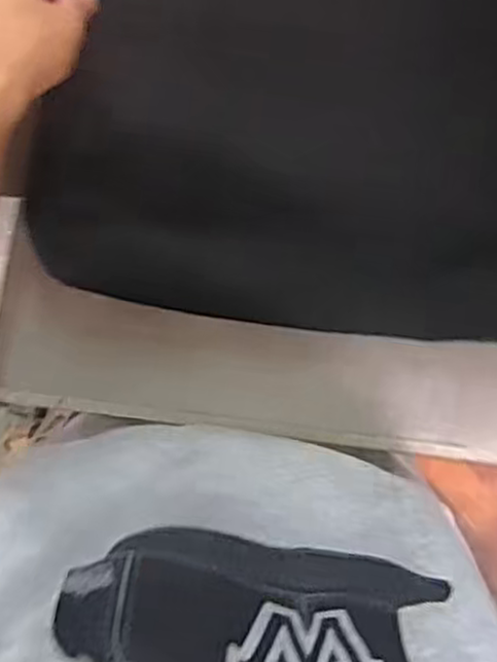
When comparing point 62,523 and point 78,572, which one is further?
point 62,523

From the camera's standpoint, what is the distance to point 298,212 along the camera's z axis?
1.637 ft

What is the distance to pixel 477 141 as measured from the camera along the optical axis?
0.461 m

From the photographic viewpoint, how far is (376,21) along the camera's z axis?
0.459 meters

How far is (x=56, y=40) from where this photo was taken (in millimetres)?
389

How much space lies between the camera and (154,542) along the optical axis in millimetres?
342

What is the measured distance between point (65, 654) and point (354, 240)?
32.8cm

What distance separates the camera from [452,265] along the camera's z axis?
1.601ft

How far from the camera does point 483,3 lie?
0.436 meters

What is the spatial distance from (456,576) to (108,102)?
0.340m

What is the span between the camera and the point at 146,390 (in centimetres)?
50.8

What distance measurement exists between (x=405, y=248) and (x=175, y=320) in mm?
172

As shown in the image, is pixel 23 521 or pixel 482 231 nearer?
pixel 23 521

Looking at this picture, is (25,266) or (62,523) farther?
(25,266)

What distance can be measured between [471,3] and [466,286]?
0.197 m

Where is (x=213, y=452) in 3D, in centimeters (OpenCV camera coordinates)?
(-2.1, 6.9, 46.7)

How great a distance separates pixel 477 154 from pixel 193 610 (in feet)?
1.093

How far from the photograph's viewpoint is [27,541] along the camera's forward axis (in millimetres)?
321

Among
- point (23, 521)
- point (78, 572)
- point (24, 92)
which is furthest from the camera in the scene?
point (24, 92)

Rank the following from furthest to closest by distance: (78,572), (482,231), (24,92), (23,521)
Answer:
(482,231)
(24,92)
(23,521)
(78,572)

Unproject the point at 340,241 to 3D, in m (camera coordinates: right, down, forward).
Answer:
(0.067, -0.070, 0.501)

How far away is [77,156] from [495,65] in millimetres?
291

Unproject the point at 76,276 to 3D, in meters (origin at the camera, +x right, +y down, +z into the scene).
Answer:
(-0.113, -0.042, 0.470)
